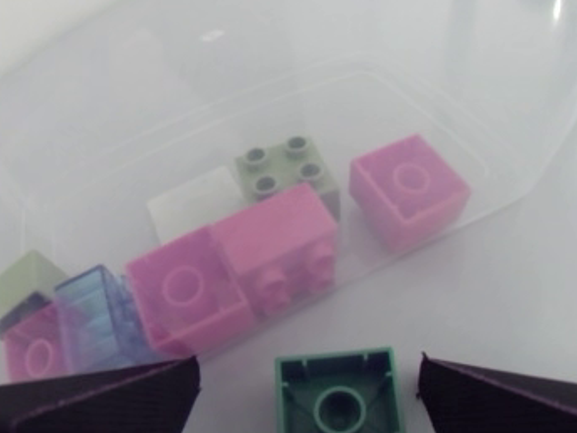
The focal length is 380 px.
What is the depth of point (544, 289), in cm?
12.5
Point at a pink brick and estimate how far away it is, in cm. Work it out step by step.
Pixel: (277, 237)
Edge pixels: (233, 273), (336, 224)
Span in the image = sqrt((336 - 233)^2 + (273 - 224)^2) = 114 px
Physical span: about 3.3 cm
Depth = focal length * physical span / span in the image = 380 * 3.3 / 114 = 11.0 cm
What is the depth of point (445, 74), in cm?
20.4
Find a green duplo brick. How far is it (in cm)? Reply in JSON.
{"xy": [341, 412], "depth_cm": 9.3}
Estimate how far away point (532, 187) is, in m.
0.15
